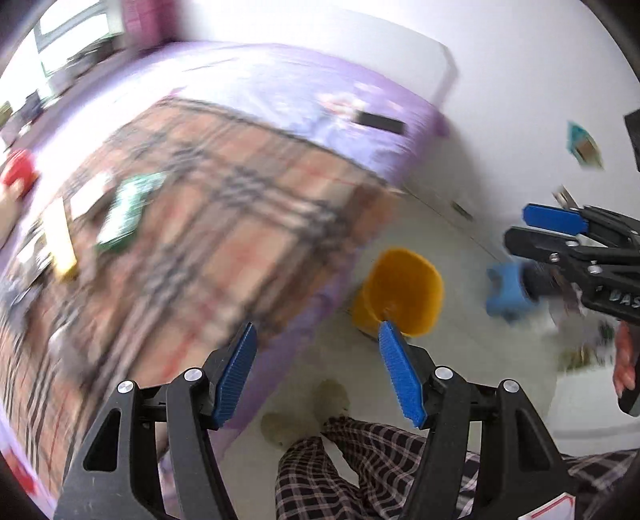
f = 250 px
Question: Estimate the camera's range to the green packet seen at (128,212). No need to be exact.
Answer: Approx. 7 inches.

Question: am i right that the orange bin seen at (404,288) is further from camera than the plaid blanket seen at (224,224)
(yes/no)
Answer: Yes.

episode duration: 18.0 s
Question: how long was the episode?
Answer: 18.0 s

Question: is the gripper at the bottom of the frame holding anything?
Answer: No, its blue-tipped jaws are open with nothing between them.

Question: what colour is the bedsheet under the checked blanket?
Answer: The bedsheet is light purple.

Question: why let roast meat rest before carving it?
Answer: Resting helps the meat hold on to its juices when it's cut.

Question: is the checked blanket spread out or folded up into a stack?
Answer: It's spread out over the bed.

